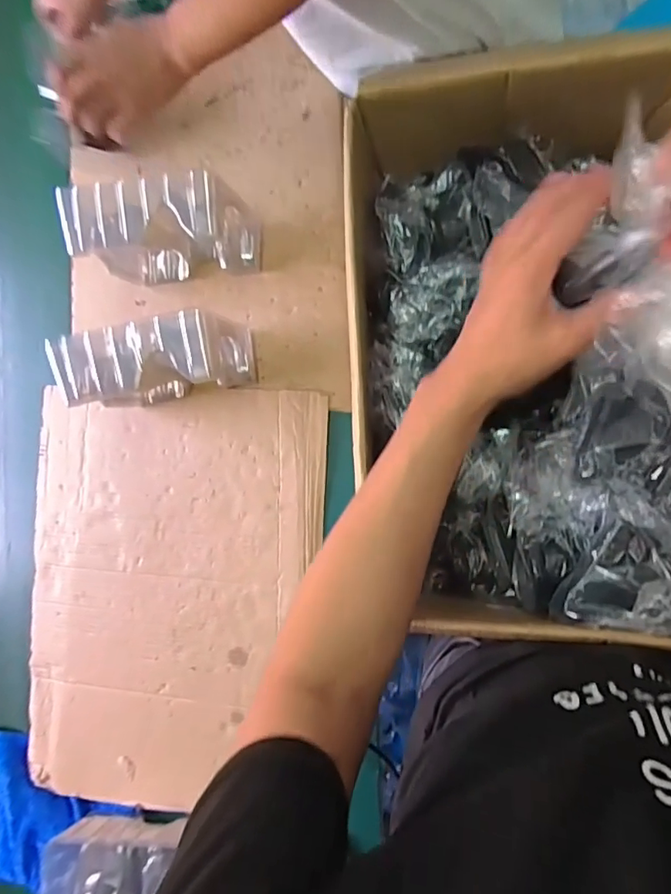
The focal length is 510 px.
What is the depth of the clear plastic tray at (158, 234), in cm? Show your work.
Opposite edges: (64, 243), (255, 217)
Actual size ≈ 22.1 cm
Size in the image = √((255 − 64)² + (243 − 217)²) = 193 px
Distance from the camera = focal length × actual size ÷ size in the image = 510 × 22.1 ÷ 193 = 58.4 cm
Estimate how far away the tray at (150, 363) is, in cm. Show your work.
Opposite edges: (53, 378), (251, 338)
Actual size ≈ 23.2 cm
Size in the image = √((251 − 53)² + (378 − 338)²) = 202 px
Distance from the camera = focal length × actual size ÷ size in the image = 510 × 23.2 ÷ 202 = 58.6 cm
